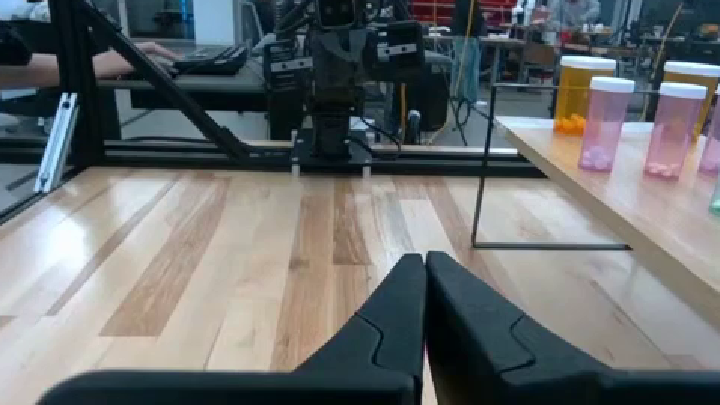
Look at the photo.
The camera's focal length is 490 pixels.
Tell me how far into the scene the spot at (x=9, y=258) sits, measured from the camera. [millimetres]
The camera sees the spot at (x=9, y=258) at a depth of 482 mm.
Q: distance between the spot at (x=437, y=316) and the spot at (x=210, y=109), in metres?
A straight line from the spot at (x=437, y=316) to the spot at (x=210, y=109) would be 1.106 m long.
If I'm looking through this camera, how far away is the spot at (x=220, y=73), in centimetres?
The camera is separated from the spot at (x=220, y=73) by 120.4 cm.
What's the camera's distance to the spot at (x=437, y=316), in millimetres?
The camera is separated from the spot at (x=437, y=316) by 85 mm.
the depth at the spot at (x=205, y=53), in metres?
Looking through the camera, the spot at (x=205, y=53) is about 1.336 m away.
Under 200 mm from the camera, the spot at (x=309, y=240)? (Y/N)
N
